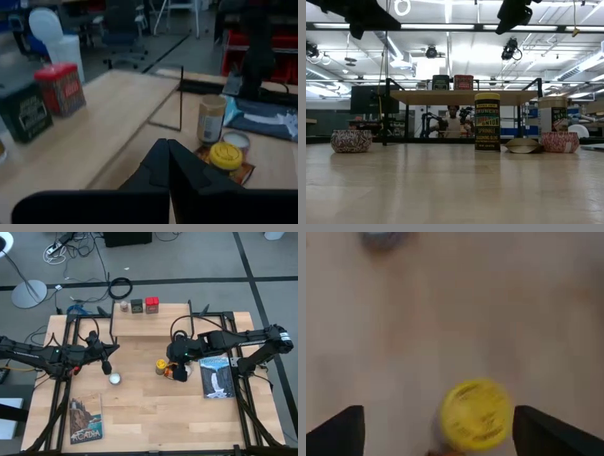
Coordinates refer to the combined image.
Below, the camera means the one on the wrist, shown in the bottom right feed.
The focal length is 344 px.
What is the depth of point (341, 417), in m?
0.094
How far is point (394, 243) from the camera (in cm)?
38.4
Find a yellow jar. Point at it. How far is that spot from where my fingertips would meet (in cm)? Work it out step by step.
Where the fingertips would meet: pixel (440, 419), depth ≈ 10.9 cm
Yellow jar: pixel (476, 415), depth ≈ 22.9 cm
Forward = object depth - fingertip depth = 22.9 - 10.9 = 12.0 cm
Right of the fingertips ≈ 3.6 cm
Down from the fingertips ≈ 1.8 cm
Distance = sqrt(forward^2 + right^2 + down^2) = sqrt(12.0^2 + 3.6^2 + 1.8^2) = 12.7 cm
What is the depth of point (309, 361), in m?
0.355
